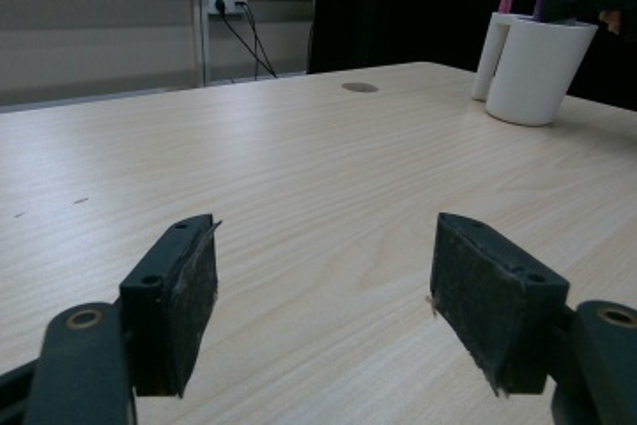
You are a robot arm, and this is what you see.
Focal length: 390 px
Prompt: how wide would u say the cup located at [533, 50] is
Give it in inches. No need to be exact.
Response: About 4in

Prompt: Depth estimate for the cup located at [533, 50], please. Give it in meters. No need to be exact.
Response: About 0.37m

